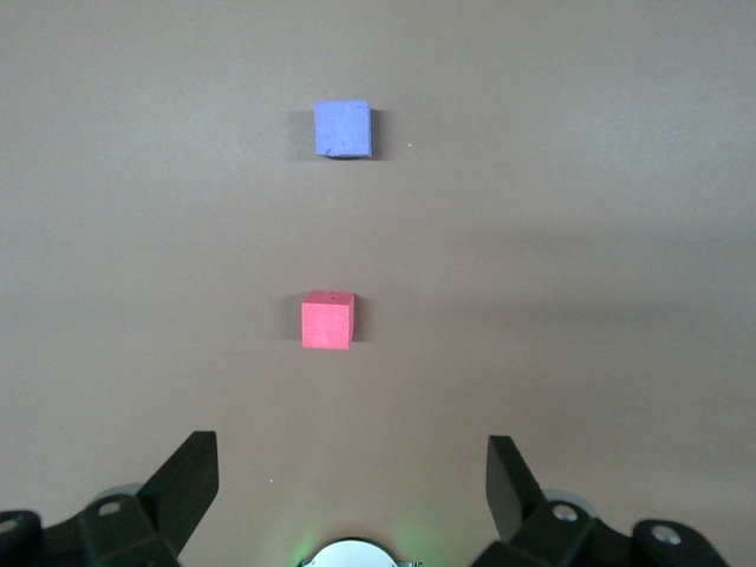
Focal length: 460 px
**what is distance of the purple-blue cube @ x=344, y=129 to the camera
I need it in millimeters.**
521mm

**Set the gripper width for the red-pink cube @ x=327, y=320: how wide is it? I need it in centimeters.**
6.5cm

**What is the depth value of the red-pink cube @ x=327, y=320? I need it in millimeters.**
574mm

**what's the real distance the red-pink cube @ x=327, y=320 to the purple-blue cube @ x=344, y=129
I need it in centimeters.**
22.9cm

